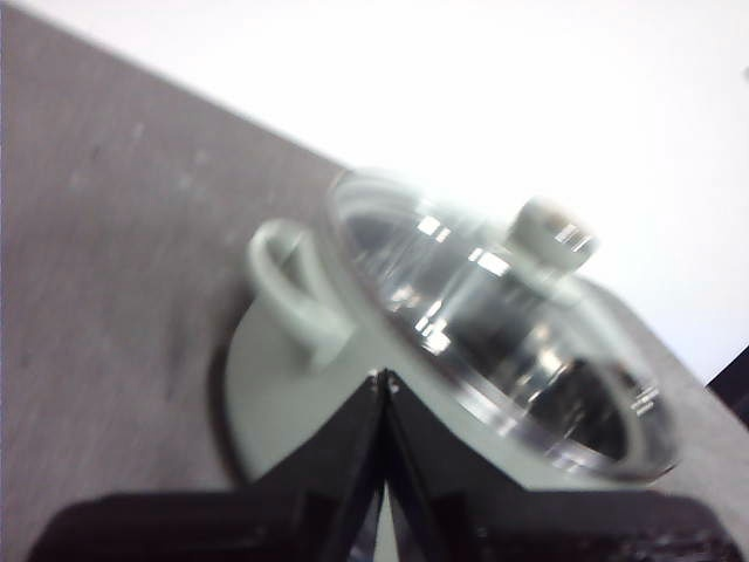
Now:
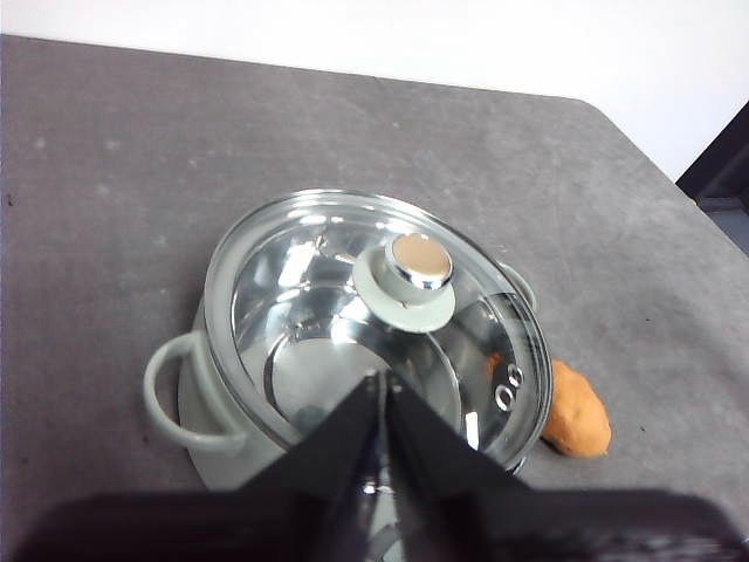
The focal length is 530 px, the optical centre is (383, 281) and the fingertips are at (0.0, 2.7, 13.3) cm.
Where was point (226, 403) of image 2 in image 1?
[339, 285]
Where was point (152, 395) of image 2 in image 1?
[259, 258]
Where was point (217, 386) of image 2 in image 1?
[328, 271]
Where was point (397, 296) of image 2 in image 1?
[537, 250]
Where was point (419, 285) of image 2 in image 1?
[561, 240]
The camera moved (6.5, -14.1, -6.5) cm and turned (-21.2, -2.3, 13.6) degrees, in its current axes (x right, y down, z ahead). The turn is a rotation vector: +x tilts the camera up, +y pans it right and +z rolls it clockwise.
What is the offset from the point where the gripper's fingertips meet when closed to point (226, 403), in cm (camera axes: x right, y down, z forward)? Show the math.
Match in image 1: (339, 285)
Lens distortion: small
Without the rotation = (339, 285) rotated by (21.2, 2.3, -13.6) degrees = (336, 91)
Parallax in y = 91 - 403 = -312 px
Pixels from centre = 91 - 281 = -190 px
Depth = (focal length * move down - pixels from centre * move ahead) / parallax = (530 * (-14.1) - (-190) * (-6.5)) / (-312) = (-7473 - 1235) / (-312) = -8708 / (-312) = 27.9 cm
Right of the camera = (x - centre x) * depth / focal length = (226 - 383) * 27.9 / 530 = -8.3 cm
Down from the camera = (y - centre y) * depth / focal length = (403 - 281) * 27.9 / 530 = 6.4 cm
From the fingertips = (right, down, depth) - fingertips = (-8.3, 6.4, 27.9) - (0.0, 2.7, 13.3) = (-8.3, 3.7, 14.6) cm
Would the fingertips close on that exact spot? no
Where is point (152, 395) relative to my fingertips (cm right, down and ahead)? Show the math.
Match in image 1: (259, 258)
Lens distortion: small
Without the rotation = (259, 258) rotated by (21.2, 2.3, -13.6) degrees = (246, 83)
Parallax in y = 83 - 395 = -312 px
Pixels from centre = 83 - 281 = -198 px
Depth = (focal length * move down - pixels from centre * move ahead) / parallax = (530 * (-14.1) - (-198) * (-6.5)) / (-312) = (-7473 - 1287) / (-312) = -8760 / (-312) = 28.1 cm
Right of the camera ~ -12.1 cm
Down from the camera ~ 6.0 cm
From the fingertips = (right, down, depth) - fingertips = (-12.1, 6.0, 28.1) - (0.0, 2.7, 13.3) = (-12.1, 3.3, 14.8) cm
Would the fingertips close on that exact spot? no
